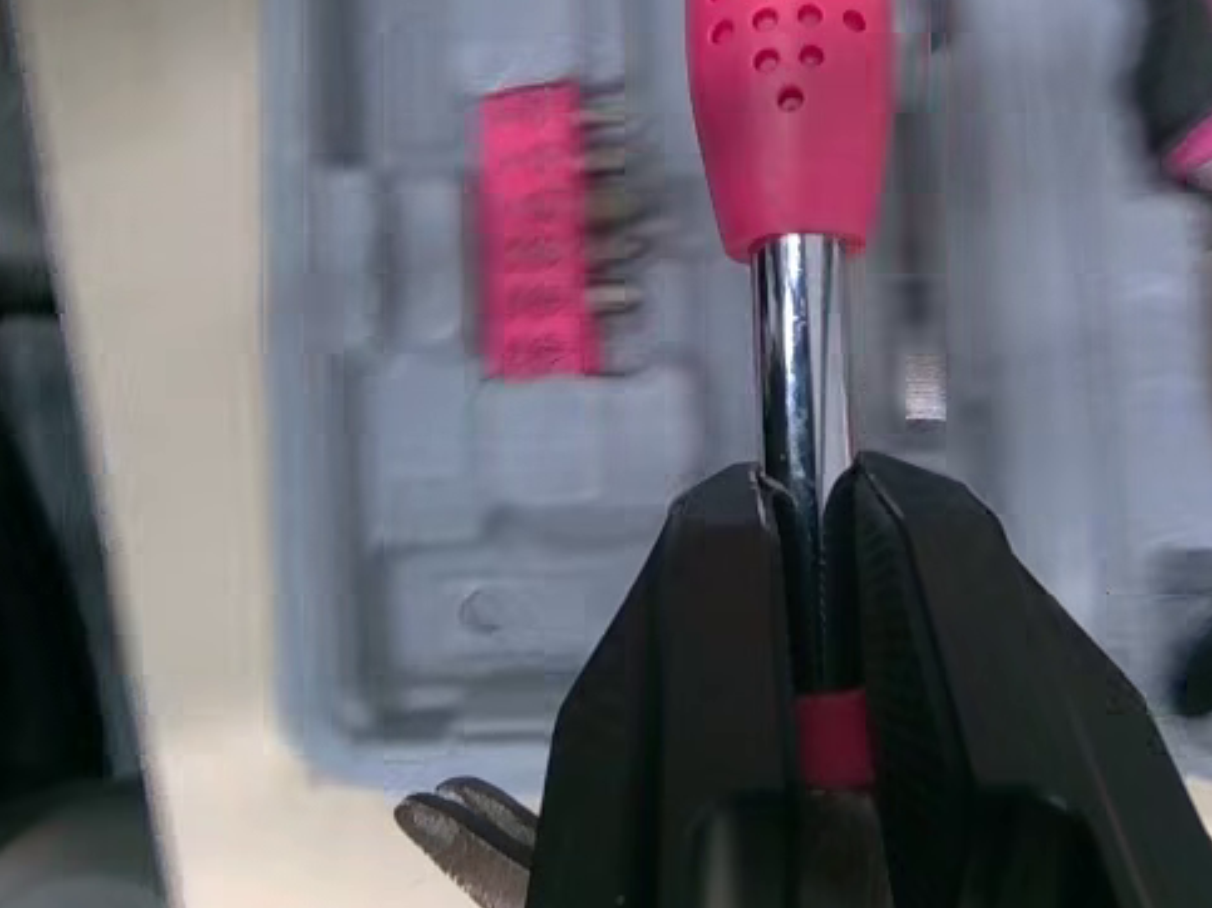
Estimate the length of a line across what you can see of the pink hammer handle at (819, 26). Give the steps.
True size ≈ 2.2 cm
Edge pixels: (686, 26), (892, 26)
Apparent size = 892 − 686 = 206 px
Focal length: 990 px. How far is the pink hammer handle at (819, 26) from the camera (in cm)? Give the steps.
Distance from the camera = focal length × true size ÷ apparent size = 990 × 2.2 ÷ 206 = 10.6 cm
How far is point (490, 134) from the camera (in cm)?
16.7
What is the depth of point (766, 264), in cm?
10.1
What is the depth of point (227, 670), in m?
0.186
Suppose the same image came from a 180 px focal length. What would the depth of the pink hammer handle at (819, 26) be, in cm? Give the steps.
Distance from the camera = focal length × true size ÷ apparent size = 180 × 2.2 ÷ 206 = 1.9 cm
